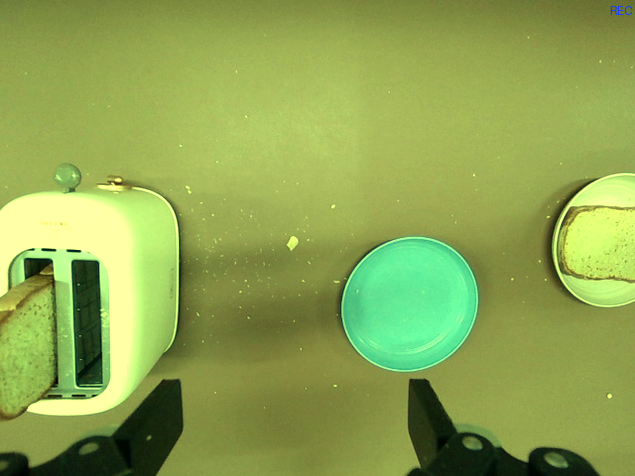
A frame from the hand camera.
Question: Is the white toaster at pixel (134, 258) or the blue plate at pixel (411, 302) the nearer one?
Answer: the white toaster

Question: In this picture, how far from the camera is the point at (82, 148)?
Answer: about 19.3 inches

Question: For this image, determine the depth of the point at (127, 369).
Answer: about 14.9 inches

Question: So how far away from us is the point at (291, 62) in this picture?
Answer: about 19.6 inches

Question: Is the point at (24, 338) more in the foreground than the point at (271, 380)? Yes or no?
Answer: yes

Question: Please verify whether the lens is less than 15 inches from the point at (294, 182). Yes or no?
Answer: no

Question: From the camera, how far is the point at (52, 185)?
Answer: about 19.4 inches

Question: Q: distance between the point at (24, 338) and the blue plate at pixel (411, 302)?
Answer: about 17.8 inches

